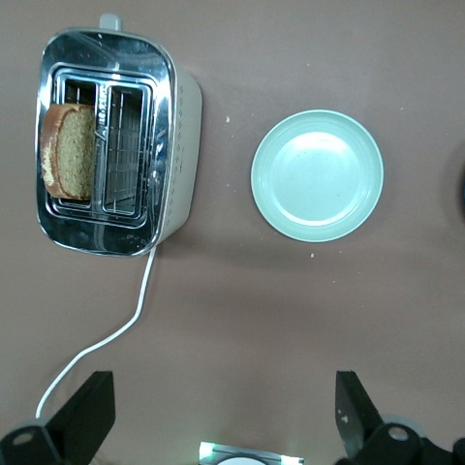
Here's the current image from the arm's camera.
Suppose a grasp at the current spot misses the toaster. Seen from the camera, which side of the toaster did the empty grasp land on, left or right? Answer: right
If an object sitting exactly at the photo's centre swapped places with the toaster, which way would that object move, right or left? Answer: left
